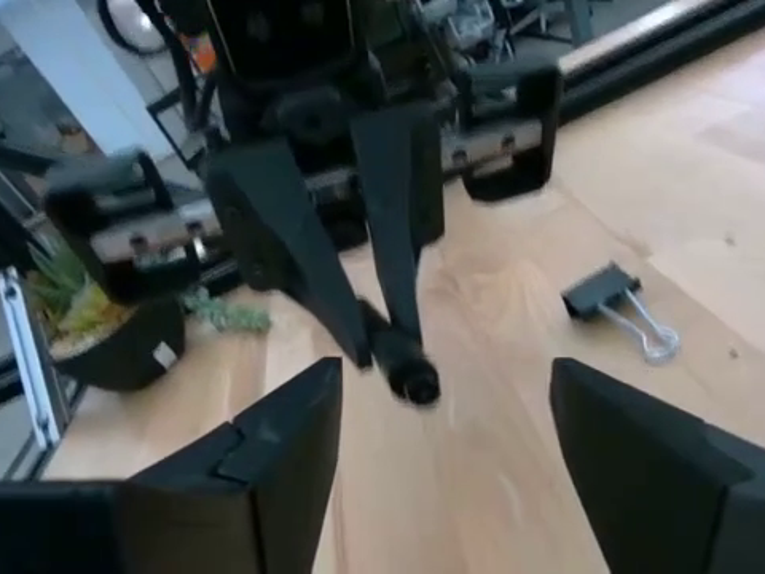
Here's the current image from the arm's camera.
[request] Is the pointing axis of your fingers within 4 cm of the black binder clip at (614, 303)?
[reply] nope
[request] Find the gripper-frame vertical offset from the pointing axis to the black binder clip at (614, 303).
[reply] It's 3.8 cm down in the gripper's frame.
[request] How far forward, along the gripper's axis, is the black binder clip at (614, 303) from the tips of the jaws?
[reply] Roughly 13.5 cm ahead of the tips.
